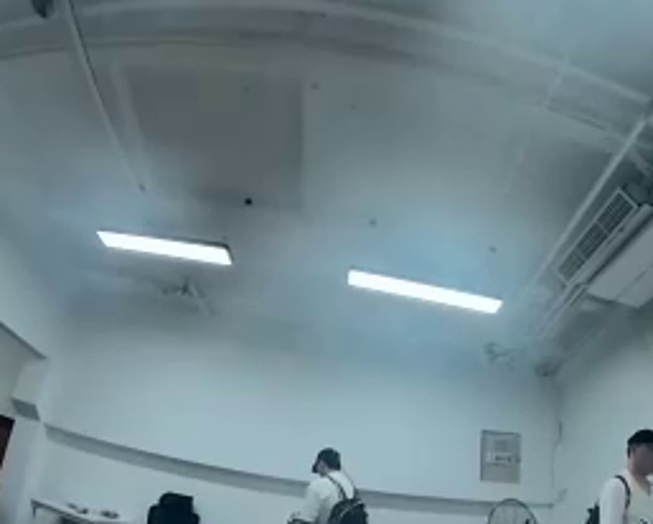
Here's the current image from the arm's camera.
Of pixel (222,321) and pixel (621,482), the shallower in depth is pixel (621,482).
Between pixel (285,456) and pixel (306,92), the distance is 3.22 meters.
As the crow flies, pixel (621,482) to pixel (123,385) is 4.71 meters.
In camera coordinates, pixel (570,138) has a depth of 2.25 meters.
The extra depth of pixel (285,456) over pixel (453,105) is 1.27 meters.
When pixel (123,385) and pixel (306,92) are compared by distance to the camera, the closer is pixel (306,92).
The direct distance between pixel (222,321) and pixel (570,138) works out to 3.91 meters.
